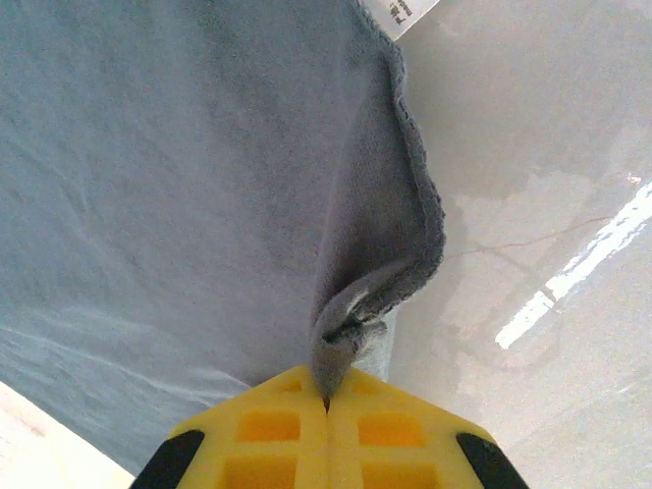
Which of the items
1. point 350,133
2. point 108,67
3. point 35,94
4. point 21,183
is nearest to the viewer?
point 350,133

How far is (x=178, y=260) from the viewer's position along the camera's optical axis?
18.0cm

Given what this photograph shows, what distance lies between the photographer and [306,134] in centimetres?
12.2

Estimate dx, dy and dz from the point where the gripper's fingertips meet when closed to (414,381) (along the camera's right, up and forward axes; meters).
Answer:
(0.037, -0.025, 0.077)

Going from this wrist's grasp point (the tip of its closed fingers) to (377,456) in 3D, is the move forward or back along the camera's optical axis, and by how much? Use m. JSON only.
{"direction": "back", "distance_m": 0.035}

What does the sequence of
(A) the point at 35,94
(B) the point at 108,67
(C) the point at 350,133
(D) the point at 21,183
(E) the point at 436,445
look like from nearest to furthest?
(E) the point at 436,445 < (C) the point at 350,133 < (B) the point at 108,67 < (A) the point at 35,94 < (D) the point at 21,183

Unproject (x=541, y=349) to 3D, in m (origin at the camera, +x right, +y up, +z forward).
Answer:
(0.075, -0.036, 0.137)

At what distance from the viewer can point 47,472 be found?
1.718 ft

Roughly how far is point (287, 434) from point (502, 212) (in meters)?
0.085

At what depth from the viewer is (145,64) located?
0.133m

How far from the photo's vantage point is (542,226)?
0.114m

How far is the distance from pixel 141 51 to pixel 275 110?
0.052 metres

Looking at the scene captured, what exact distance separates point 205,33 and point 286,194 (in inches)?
2.12

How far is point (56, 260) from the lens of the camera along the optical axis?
229 mm

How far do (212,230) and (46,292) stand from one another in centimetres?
16.5

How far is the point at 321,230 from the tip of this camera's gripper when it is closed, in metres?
0.060

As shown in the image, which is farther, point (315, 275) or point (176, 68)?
point (315, 275)

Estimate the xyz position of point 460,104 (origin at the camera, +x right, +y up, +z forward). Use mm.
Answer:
(36, 37, 105)

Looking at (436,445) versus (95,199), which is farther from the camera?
(95,199)

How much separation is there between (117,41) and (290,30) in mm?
66

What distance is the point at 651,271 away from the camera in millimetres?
109

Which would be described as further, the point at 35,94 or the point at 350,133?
the point at 35,94

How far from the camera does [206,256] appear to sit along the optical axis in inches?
6.74

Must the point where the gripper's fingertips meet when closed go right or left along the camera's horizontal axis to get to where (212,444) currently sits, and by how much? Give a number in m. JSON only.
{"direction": "left", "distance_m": 0.018}

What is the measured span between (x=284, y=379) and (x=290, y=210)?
0.228 feet

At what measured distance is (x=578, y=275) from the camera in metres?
0.118

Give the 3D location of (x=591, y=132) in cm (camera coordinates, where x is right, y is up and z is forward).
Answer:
(6.6, 2.7, 9.7)
